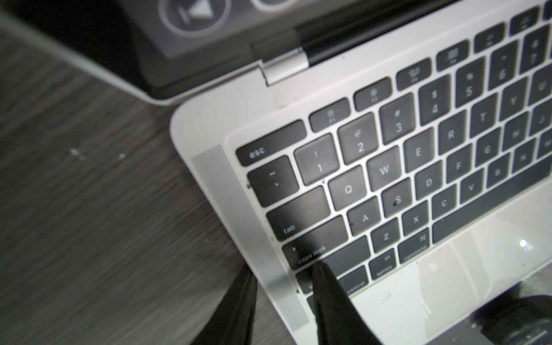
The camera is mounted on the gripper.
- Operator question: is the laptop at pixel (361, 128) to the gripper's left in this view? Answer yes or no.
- No
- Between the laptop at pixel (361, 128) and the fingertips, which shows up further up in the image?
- The laptop at pixel (361, 128)
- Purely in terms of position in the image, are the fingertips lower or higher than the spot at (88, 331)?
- Higher
